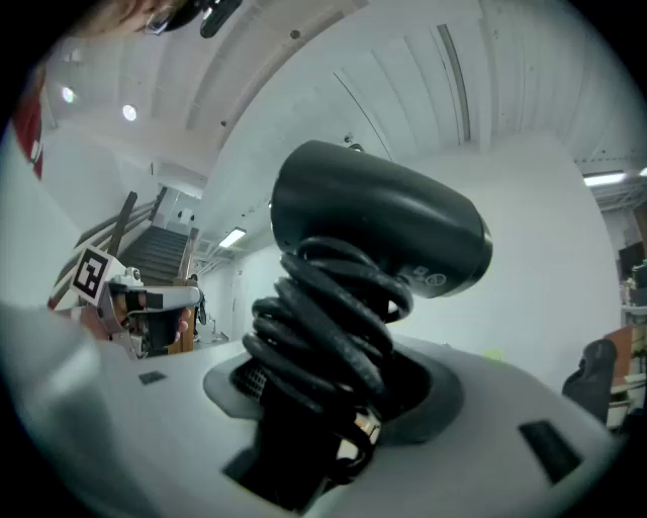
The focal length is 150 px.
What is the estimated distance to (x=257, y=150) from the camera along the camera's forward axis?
1.255m

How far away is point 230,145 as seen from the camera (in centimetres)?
112.1

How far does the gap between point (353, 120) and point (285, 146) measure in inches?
26.45

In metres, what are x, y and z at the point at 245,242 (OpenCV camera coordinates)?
(-2.067, -0.402, 3.506)

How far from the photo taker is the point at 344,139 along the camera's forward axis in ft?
3.946

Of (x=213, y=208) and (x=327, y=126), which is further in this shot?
(x=213, y=208)

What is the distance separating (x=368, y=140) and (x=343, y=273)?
1.627m

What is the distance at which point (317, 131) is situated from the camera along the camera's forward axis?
1.128 metres

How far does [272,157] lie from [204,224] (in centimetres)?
212.4

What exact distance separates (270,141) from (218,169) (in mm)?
708

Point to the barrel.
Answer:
[375, 217]

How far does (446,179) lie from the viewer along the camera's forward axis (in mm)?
1068

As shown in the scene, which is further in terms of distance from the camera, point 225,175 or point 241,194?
point 241,194

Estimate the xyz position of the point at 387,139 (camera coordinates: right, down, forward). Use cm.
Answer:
(55.7, -111.9, 115.9)

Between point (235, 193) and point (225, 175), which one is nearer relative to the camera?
point (225, 175)

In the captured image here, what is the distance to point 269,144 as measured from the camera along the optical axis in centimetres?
121.2

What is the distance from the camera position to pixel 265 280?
8.270ft

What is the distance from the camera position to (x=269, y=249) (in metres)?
2.694
